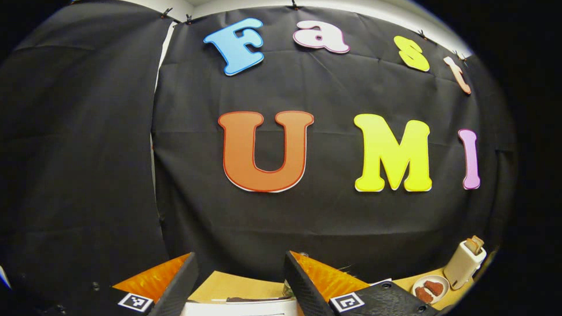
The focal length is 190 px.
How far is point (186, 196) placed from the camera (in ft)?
1.90

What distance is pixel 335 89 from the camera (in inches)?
22.83

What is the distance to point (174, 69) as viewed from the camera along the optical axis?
1.973 feet

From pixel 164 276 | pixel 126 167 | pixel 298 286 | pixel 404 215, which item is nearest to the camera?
pixel 164 276

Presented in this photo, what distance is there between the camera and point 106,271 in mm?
285

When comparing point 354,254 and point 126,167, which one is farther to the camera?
point 354,254

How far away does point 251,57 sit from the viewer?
603mm

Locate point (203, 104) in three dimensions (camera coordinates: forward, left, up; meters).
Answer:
(0.611, 0.273, 0.230)

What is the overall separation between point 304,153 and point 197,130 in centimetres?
37.8

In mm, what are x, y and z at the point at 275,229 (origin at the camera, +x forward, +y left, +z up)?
(564, 12, -263)

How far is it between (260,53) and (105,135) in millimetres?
637

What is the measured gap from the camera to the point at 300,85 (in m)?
0.59

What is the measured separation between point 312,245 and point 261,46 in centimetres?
84.7

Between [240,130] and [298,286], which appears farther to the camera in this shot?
[240,130]

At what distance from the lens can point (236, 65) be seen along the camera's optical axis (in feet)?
1.99

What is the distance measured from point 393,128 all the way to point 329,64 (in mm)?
331

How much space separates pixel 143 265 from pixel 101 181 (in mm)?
397

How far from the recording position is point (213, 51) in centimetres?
62.0

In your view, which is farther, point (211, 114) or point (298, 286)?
point (211, 114)

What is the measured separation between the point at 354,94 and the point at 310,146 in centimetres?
26.9

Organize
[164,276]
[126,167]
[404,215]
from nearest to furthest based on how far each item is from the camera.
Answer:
[164,276]
[126,167]
[404,215]

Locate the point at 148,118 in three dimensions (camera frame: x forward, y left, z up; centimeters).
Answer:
(53.6, 47.0, 18.2)

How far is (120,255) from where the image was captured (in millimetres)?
359
